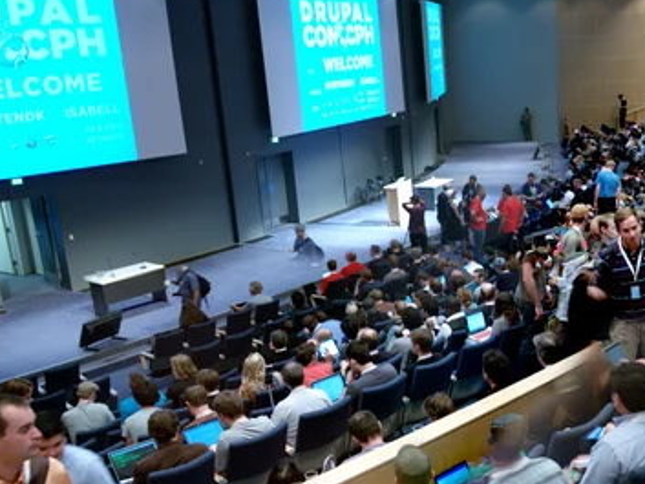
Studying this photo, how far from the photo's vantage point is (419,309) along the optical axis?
770cm

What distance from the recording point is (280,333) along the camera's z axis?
879 cm

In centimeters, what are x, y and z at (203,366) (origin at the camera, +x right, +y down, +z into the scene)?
(-110, 126, 957)

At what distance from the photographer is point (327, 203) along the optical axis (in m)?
20.2

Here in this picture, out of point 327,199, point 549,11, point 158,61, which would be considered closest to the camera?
point 158,61

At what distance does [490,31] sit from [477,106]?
236 centimetres

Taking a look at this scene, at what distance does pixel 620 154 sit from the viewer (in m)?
19.0

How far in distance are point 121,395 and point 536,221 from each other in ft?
24.4

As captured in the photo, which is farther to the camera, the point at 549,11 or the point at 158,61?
the point at 549,11

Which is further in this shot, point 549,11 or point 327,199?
point 549,11

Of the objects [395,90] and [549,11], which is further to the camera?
[549,11]

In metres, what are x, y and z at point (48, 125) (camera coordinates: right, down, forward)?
(-3.57, -1.58, 13.98)

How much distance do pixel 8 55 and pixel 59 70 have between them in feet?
2.40

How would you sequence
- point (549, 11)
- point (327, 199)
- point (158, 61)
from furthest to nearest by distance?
point (549, 11), point (327, 199), point (158, 61)

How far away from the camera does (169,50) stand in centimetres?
1541

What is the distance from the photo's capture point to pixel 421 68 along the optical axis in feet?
80.8

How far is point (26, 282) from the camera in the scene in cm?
1570

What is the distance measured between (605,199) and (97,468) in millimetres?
9293

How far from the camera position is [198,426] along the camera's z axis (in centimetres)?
613

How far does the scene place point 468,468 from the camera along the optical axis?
4.19 m

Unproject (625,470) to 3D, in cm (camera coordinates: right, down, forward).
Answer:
(111, 84, 312)

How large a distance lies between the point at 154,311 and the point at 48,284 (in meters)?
2.26

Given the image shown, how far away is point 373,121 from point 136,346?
10.5 m
